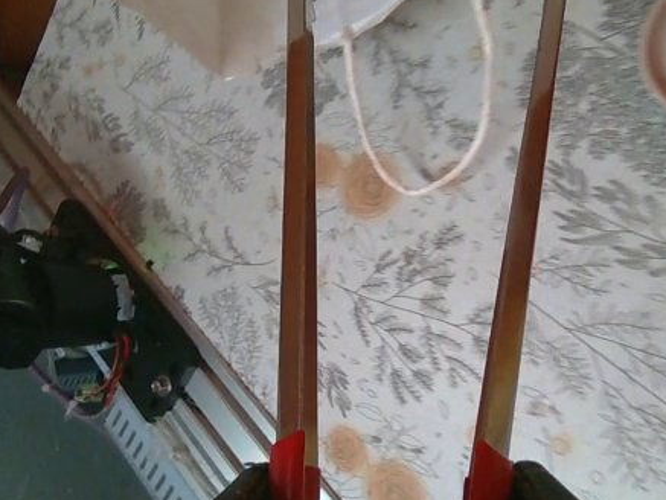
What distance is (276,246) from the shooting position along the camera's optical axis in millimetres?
394

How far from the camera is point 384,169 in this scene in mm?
349

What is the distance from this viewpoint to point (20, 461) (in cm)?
54.8

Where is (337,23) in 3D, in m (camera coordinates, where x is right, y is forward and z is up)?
(0.003, 0.313, 0.115)

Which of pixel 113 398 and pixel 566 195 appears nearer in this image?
pixel 566 195

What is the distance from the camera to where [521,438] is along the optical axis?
0.953 ft

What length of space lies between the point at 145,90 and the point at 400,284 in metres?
0.27

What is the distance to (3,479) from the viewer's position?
22.15 inches

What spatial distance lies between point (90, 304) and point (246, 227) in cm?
12.4

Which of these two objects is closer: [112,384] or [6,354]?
[6,354]

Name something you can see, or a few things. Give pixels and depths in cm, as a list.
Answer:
- flowery table [622,381]: 26.5 cm

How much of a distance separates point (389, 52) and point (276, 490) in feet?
1.01

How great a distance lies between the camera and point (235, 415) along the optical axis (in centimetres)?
40.4

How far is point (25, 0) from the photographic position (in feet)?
2.02

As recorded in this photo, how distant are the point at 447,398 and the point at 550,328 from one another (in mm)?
69

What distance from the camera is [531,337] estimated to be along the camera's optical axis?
29.1 centimetres

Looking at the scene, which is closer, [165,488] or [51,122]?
[165,488]

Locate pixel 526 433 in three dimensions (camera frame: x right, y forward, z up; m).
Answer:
(0.098, 0.289, -0.093)
